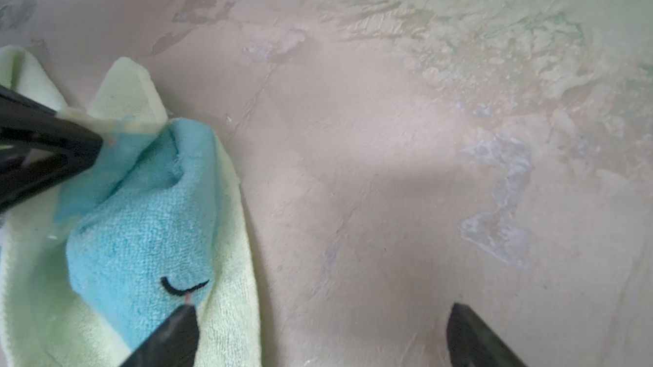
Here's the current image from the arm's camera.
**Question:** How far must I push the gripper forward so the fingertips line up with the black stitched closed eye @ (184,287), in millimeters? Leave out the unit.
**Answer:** 50

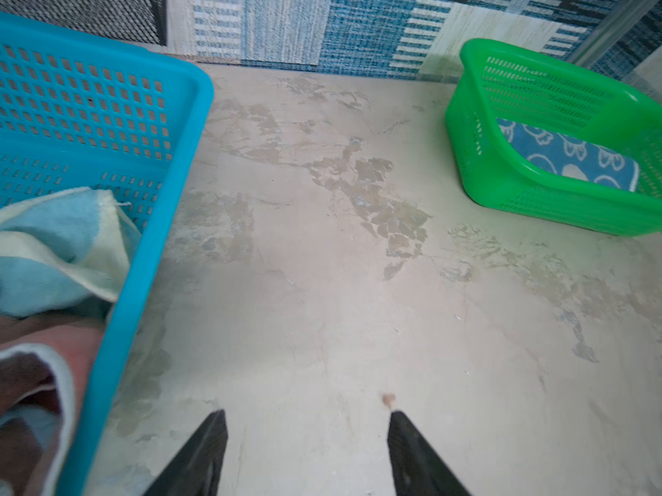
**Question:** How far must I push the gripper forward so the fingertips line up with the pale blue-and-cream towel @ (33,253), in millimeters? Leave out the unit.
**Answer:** 108

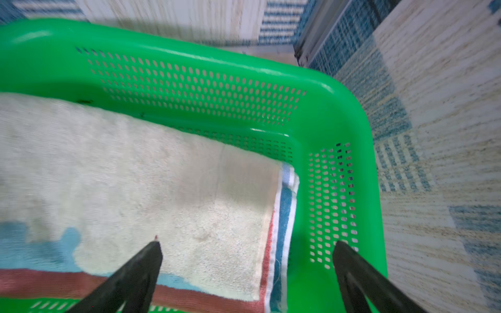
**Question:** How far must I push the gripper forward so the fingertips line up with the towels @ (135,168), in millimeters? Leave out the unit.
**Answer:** 81

